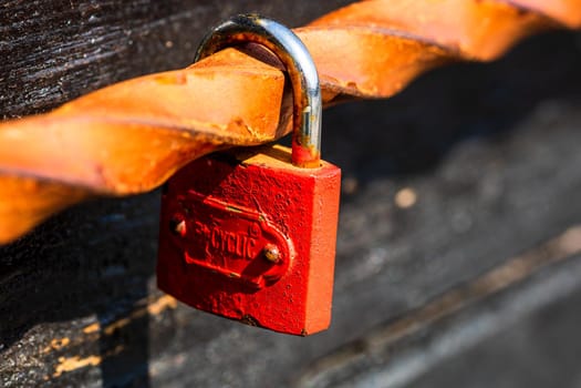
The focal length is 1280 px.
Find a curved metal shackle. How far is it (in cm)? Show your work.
Pixel: (293, 69)
Opposite edges: (239, 14), (320, 163)
Size in pixels = √((320 − 239)² + (163 − 14)²) = 170 px
Physical size ≈ 3.7 cm
Depth = focal length × physical size ÷ size in pixels = 1280 × 3.7 ÷ 170 = 27.9 cm
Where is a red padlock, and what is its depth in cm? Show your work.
Pixel: (257, 211)
Opposite edges: (246, 322), (275, 22)
Size in pixels = √((275 − 246)² + (322 − 22)²) = 301 px
Physical size ≈ 6.9 cm
Depth = focal length × physical size ÷ size in pixels = 1280 × 6.9 ÷ 301 = 29.3 cm
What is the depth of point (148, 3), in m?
0.343
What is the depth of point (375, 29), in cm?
30.1
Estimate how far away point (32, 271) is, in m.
0.333
